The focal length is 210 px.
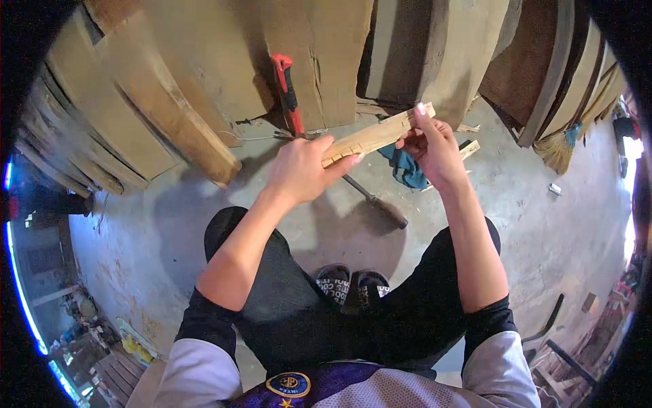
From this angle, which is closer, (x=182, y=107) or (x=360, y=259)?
(x=182, y=107)

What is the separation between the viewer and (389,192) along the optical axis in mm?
659

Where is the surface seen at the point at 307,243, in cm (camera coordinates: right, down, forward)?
(-7.7, 12.1, 69.2)

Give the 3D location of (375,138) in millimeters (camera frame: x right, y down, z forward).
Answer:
(61, -95, 273)

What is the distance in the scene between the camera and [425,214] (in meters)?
0.650

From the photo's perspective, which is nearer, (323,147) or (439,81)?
(323,147)

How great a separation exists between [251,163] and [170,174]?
43.1 cm

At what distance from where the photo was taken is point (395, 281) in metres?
0.665

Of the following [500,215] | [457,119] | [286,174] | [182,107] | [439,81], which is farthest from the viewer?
[500,215]

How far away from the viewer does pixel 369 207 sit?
66.2 centimetres

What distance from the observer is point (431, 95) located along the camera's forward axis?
457mm

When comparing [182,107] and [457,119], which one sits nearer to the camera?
[182,107]

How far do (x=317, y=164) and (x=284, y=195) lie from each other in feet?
0.197

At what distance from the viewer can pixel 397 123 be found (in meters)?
0.261

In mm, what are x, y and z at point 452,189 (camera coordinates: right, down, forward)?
(168, -24, 254)

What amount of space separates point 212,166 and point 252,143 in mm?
186

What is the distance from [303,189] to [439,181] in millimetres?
192

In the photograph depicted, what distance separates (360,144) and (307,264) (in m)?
0.518

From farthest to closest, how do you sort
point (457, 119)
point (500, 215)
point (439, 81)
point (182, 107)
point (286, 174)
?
point (500, 215) → point (457, 119) → point (439, 81) → point (182, 107) → point (286, 174)

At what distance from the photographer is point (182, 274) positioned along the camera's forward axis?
757 mm

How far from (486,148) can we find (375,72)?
501mm

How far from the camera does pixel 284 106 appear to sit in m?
0.527

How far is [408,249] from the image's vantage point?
0.667 metres
